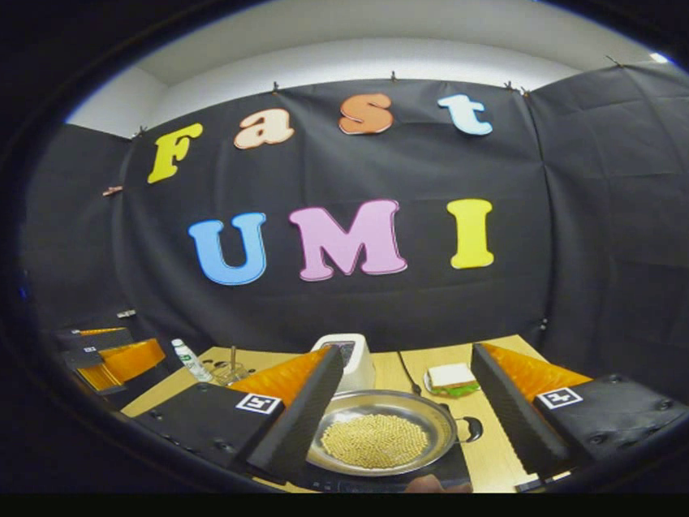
**Question:** The sandwich near (x=453, y=378) closer than 200 mm to the lens? Format: JSON
**Answer:** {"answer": false}

**Question:** Point (x=586, y=276): more than 300 mm from the lens or not? Format: JSON
**Answer:** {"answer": true}

**Question:** What's the camera depth reading for point (x=538, y=226), in millimeters? Roughly is fine. Format: JSON
**Answer:** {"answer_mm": 670}

**Question:** So which is further, point (x=489, y=418) or point (x=484, y=314)? Format: JSON
**Answer:** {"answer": "point (x=484, y=314)"}

**Question:** Does point (x=587, y=267) fall at a range of less than 1000 mm from the camera? Format: JSON
**Answer:** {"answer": true}

**Question:** Estimate the camera's range to point (x=520, y=161). Report lengths in millimeters. Roughly is fine. Format: JSON
**Answer:** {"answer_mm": 642}

**Question:** Distance of point (x=333, y=120) from the lens, in millimeters? Roughly is fine. Format: JSON
**Answer:** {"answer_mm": 737}

